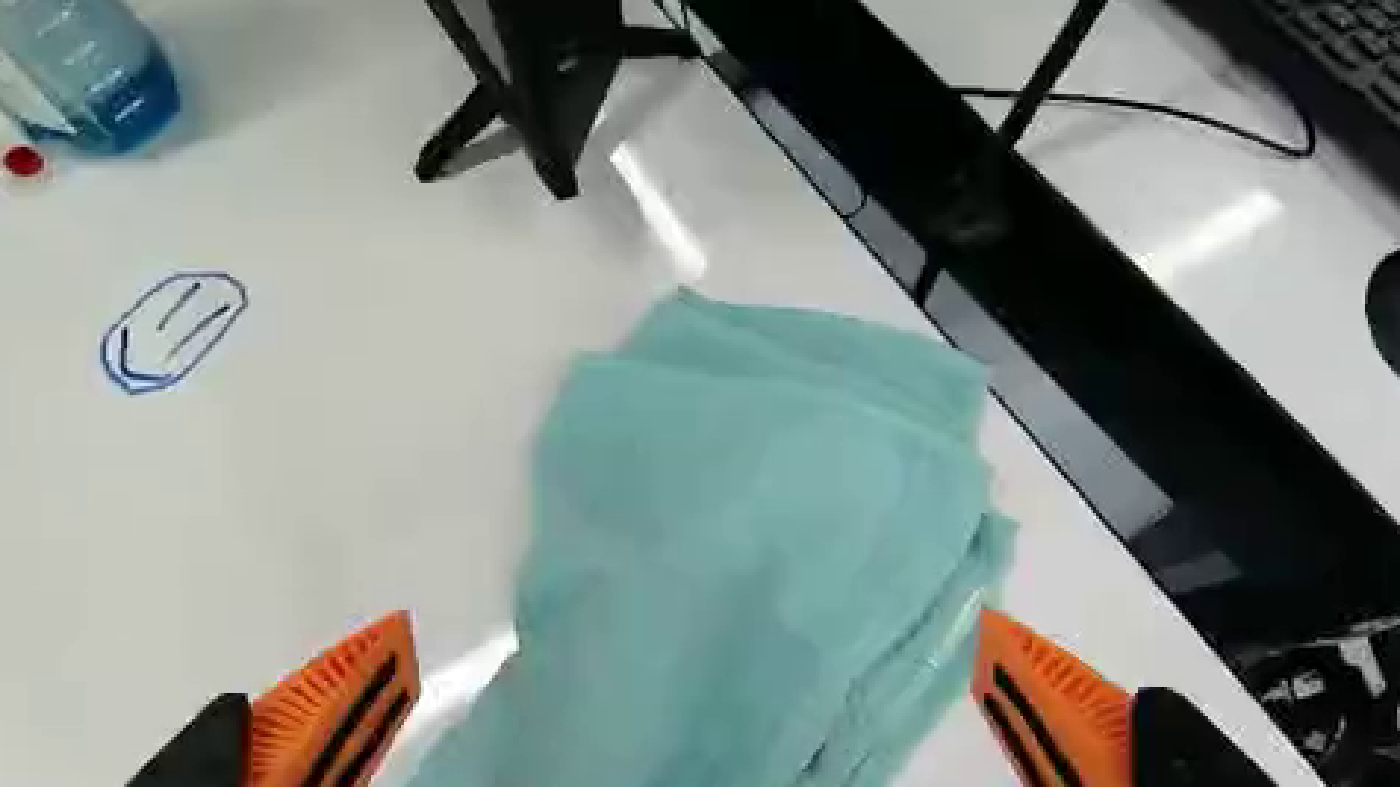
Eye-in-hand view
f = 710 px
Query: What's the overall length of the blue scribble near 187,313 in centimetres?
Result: 6.6
